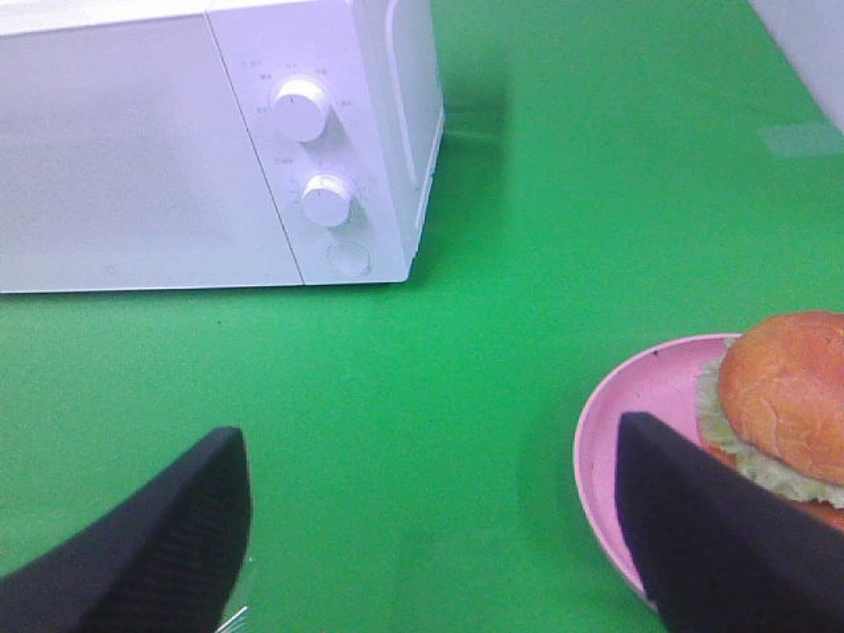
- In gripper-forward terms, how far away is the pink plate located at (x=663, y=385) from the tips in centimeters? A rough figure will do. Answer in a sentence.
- In the pointing direction, the distance still to close between the jaws and the pink plate located at (x=663, y=385) is 28 cm.
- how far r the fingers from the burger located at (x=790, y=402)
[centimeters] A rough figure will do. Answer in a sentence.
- From the end effector fingertips to the burger located at (x=790, y=402) it is 26 cm.
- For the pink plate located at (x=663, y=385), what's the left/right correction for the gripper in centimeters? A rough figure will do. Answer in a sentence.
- Measured sideways from the fingers, the position of the pink plate located at (x=663, y=385) is 16 cm right.
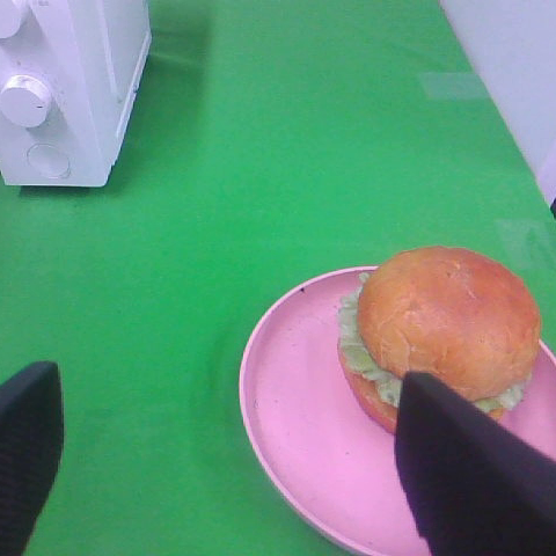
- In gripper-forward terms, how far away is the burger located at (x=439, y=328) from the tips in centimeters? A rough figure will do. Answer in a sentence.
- In the pointing direction, the distance still to close between the jaws and the burger located at (x=439, y=328) is 15 cm.
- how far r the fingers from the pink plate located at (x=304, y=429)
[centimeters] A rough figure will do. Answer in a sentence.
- From the end effector fingertips to the pink plate located at (x=304, y=429) it is 26 cm.
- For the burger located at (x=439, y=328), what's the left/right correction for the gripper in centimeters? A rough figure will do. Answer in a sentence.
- Measured sideways from the fingers, the position of the burger located at (x=439, y=328) is 10 cm right.
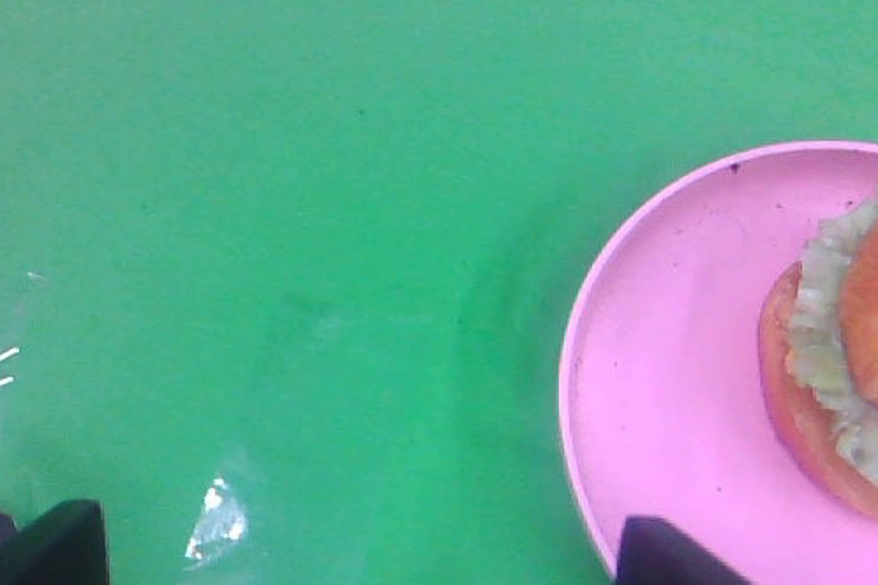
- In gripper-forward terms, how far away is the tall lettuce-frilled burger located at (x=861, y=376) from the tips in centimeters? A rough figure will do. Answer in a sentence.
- In the pointing direction, the distance still to close between the jaws and the tall lettuce-frilled burger located at (x=861, y=376) is 13 cm.
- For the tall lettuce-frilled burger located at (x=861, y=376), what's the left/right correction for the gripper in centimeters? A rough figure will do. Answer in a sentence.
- Measured sideways from the fingers, the position of the tall lettuce-frilled burger located at (x=861, y=376) is 14 cm right.
